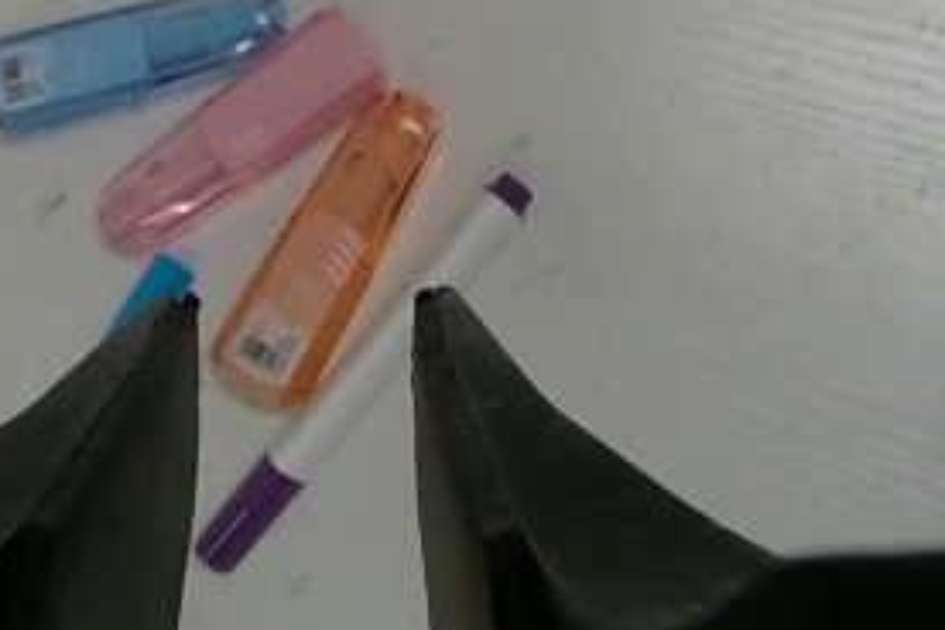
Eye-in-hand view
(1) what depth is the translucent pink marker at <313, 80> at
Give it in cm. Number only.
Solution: 34.7
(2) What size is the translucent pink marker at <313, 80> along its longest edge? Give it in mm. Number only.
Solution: 86
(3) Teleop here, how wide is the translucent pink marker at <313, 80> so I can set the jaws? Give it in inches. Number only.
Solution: 0.9
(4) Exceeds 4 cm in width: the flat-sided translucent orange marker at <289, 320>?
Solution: no
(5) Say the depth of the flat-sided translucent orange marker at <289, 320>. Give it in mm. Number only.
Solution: 336
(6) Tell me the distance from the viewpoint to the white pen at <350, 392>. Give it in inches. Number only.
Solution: 13.2
